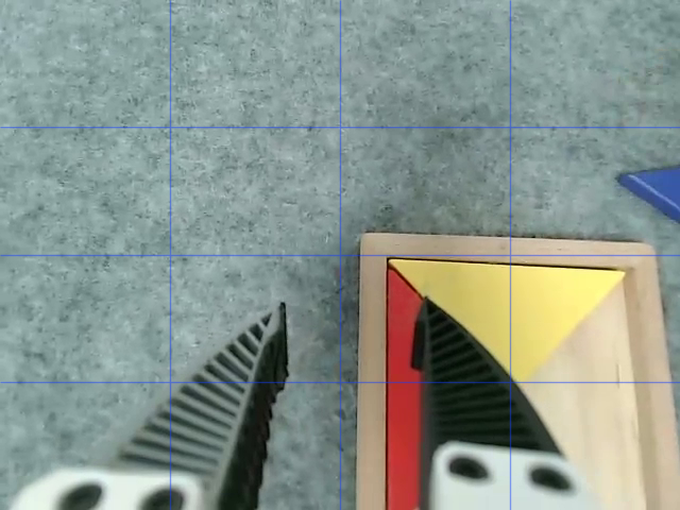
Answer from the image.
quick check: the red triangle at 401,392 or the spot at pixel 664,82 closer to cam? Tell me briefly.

The red triangle at 401,392, it seems.

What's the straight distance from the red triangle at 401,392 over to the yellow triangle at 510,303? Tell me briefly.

Close to 52 mm.

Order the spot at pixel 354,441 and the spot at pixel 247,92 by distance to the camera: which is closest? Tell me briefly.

Going with the spot at pixel 354,441.

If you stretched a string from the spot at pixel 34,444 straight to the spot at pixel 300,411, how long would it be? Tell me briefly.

They're about 92 mm apart.

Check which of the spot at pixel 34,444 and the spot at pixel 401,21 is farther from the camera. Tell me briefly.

the spot at pixel 401,21

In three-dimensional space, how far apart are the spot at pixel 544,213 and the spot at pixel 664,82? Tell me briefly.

It's about 79 mm.

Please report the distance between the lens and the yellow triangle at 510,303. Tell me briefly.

175 mm from the camera.

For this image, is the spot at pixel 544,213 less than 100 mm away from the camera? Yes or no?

no

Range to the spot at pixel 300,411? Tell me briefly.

Estimated at 170 mm.

